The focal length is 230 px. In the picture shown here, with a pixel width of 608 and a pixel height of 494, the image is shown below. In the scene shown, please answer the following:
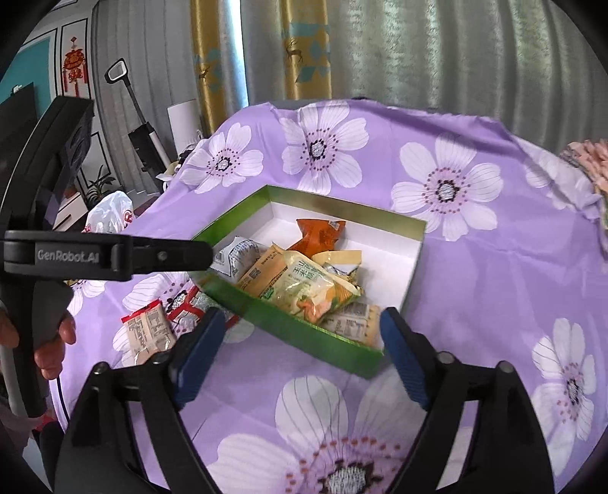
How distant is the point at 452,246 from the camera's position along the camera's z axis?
33.5 cm

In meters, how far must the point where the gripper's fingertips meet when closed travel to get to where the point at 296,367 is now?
0.130

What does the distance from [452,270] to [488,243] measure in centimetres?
12.3

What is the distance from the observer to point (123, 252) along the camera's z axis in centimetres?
7.2

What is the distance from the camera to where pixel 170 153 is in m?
1.301

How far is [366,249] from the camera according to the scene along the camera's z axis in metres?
0.356

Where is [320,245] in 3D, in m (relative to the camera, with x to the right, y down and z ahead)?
(0.020, -0.004, 0.309)

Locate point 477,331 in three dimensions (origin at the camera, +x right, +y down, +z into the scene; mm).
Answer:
(209, 101, 214)

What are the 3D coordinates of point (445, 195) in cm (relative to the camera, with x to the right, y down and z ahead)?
(28.4, -10.8, 40.3)

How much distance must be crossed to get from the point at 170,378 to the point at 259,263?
0.234 meters

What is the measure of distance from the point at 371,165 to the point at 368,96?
51.1 centimetres

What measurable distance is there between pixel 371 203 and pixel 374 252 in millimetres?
172

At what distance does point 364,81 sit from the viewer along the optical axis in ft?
2.322

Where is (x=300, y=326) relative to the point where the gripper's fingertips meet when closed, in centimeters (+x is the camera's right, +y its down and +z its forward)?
(-0.6, 3.2, 6.8)

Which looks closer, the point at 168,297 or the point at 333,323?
the point at 333,323

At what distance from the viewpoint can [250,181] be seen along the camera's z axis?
1.907 feet

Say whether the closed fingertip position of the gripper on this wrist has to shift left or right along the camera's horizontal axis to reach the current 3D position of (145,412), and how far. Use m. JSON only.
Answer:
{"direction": "left", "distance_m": 0.048}

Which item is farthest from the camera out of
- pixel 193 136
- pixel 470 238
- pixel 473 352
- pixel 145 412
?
pixel 193 136

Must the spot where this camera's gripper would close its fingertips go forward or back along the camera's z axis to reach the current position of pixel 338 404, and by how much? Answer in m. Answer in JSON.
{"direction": "forward", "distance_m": 0.058}

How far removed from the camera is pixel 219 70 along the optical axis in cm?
87.0

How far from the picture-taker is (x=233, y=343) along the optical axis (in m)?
0.249

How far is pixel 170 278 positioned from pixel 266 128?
0.440 m

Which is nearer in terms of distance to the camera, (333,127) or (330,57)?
(333,127)

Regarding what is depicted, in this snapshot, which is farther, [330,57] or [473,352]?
[330,57]

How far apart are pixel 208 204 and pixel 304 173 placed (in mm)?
240

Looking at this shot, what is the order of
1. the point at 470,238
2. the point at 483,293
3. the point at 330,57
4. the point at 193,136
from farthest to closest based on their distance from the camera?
the point at 193,136 > the point at 330,57 > the point at 470,238 > the point at 483,293

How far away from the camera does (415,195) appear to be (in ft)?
1.425
